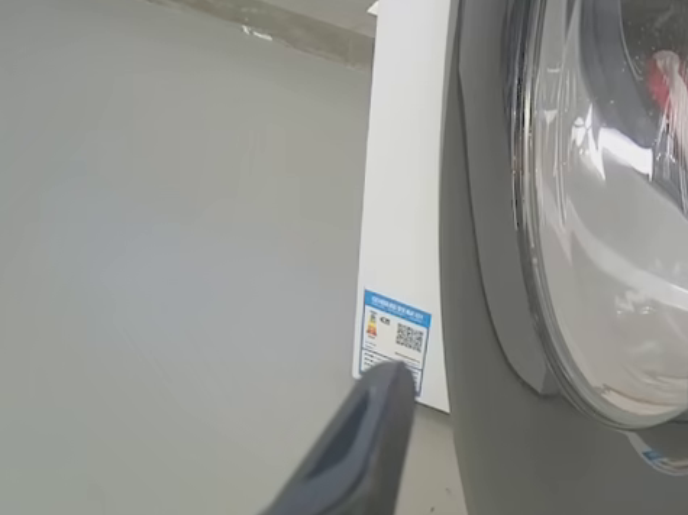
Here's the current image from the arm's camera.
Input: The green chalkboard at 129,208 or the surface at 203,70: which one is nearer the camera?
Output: Not in this picture
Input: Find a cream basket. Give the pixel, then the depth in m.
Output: Cream basket not found
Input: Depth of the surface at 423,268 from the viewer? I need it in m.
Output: ~0.622 m
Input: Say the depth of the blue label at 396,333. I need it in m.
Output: ~0.678 m
